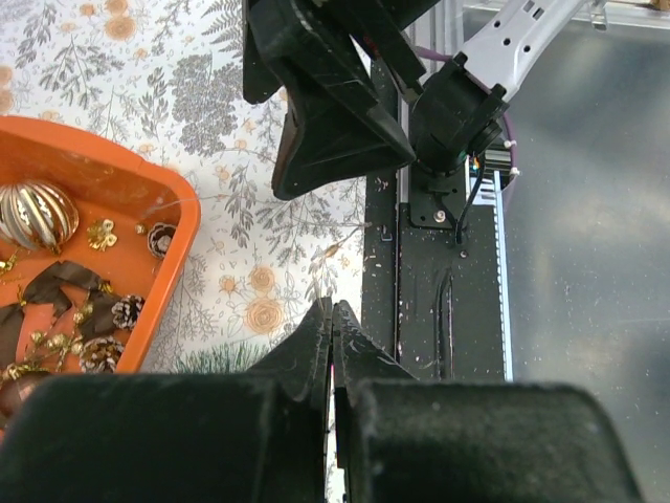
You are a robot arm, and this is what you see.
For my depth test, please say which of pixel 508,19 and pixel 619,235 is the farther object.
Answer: Pixel 619,235.
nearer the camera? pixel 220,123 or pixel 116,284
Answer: Pixel 116,284.
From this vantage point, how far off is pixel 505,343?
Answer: 461 millimeters.
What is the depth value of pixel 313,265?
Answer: 474 millimeters.
